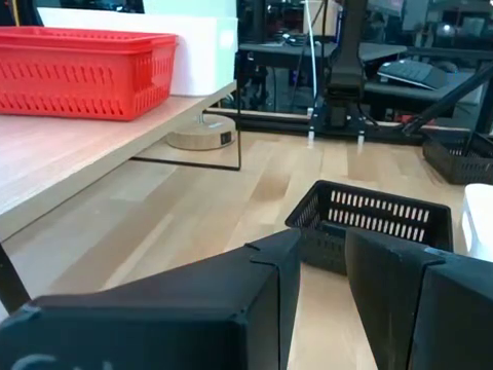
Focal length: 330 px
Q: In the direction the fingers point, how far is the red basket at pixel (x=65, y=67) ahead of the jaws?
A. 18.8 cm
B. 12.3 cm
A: A
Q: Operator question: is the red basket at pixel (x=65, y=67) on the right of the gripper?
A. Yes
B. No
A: B
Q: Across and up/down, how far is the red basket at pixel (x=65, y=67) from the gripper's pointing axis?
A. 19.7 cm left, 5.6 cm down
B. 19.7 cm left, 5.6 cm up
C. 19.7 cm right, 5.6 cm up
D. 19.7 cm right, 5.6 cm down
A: B
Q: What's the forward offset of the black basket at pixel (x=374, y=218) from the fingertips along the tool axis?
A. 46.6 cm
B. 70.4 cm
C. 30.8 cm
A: C
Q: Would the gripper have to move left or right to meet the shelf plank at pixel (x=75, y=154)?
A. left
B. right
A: A
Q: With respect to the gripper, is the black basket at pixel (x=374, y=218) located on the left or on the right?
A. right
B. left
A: A
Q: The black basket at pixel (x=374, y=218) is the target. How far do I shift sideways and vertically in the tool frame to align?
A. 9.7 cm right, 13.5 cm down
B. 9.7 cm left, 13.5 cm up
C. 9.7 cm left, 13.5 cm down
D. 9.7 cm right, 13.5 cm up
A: A
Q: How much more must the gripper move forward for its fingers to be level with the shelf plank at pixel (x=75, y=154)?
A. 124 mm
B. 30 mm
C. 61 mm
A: A
